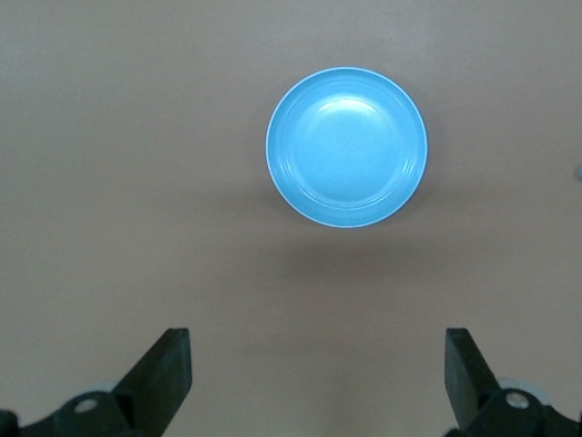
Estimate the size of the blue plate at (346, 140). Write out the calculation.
Physical size ≈ 19.8 cm
Edge pixels: (290, 204), (403, 91)
Apparent size = √((403 − 290)² + (204 − 91)²) = 160 px
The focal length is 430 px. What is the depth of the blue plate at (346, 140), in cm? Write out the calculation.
Depth = focal length × physical size ÷ apparent size = 430 × 19.8 ÷ 160 = 53.2 cm
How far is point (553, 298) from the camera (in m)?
0.58
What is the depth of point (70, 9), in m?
0.53
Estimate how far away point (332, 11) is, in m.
0.53
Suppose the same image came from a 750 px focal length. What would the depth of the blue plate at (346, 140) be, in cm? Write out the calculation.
Depth = focal length × physical size ÷ apparent size = 750 × 19.8 ÷ 160 = 92.8 cm
